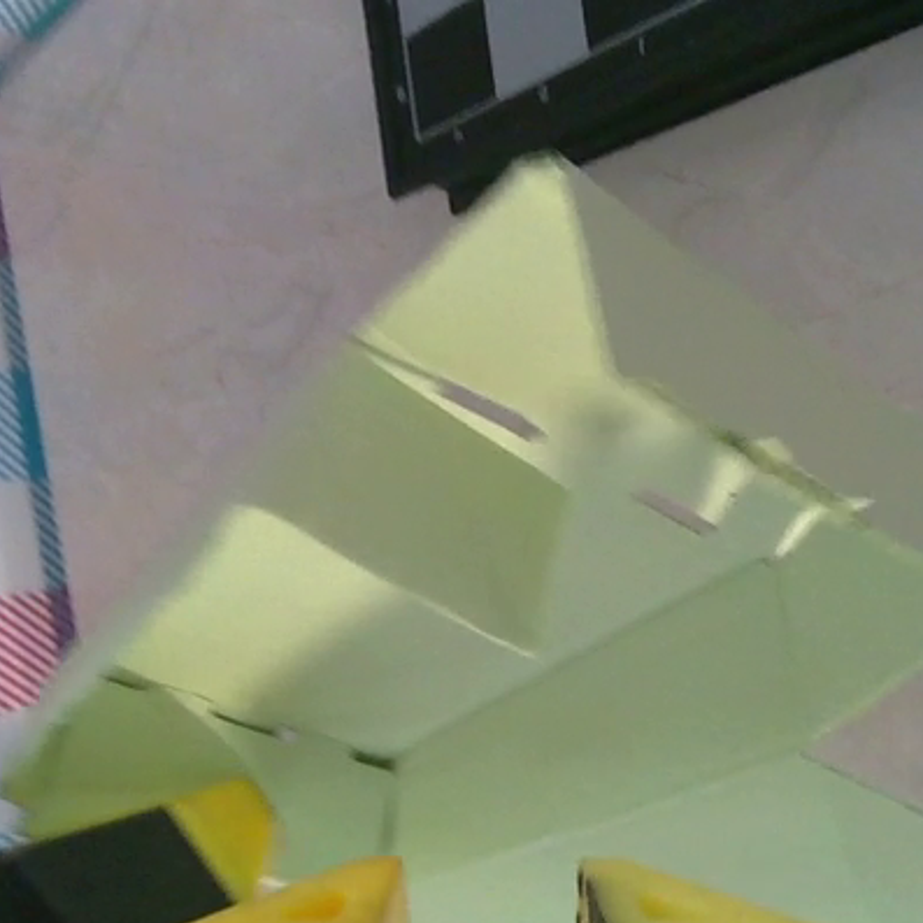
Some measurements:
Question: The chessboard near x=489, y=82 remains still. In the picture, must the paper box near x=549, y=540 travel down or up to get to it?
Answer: up

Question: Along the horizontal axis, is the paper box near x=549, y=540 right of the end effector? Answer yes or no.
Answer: yes

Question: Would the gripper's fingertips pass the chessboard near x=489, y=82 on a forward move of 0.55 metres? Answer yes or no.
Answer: yes

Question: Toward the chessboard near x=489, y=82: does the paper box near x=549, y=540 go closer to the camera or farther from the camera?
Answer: farther

